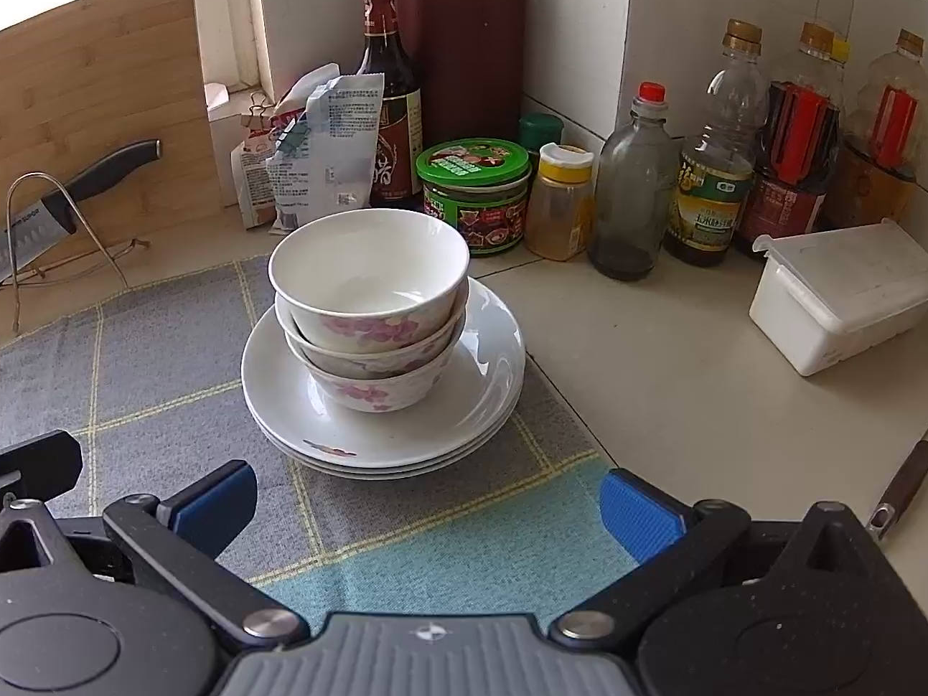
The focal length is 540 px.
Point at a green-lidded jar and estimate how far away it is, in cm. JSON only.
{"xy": [474, 178], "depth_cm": 43.0}
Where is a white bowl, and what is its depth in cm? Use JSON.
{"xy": [367, 282], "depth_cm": 32.8}
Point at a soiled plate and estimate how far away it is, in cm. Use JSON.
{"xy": [478, 389], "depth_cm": 33.4}
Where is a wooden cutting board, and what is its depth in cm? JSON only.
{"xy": [103, 71], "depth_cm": 37.6}
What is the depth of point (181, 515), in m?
0.098
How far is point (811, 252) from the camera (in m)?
0.362
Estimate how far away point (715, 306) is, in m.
0.429
